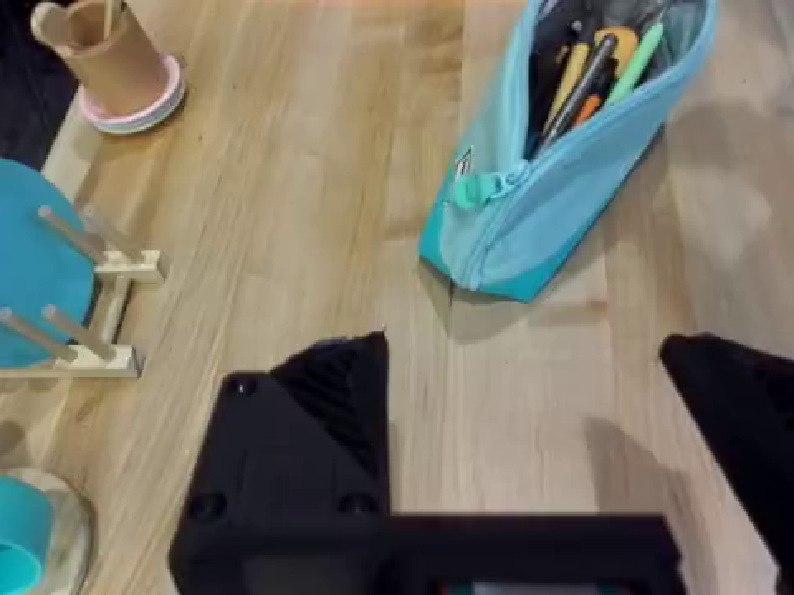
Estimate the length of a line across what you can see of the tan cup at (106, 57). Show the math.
True span ≈ 5.5 cm
Opposite edges: (77, 77), (143, 33)
Span in pixels = √((143 - 77)² + (77 - 33)²) = 79 px
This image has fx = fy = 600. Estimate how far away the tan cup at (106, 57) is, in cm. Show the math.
Depth = focal length × true span / span in pixels = 600 × 5.5 / 79 = 41.8 cm
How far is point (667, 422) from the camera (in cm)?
31.1
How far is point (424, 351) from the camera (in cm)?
34.7
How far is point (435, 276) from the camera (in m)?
0.369
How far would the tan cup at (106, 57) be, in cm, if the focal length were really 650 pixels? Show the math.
Depth = focal length × true span / span in pixels = 650 × 5.5 / 79 = 45.3 cm
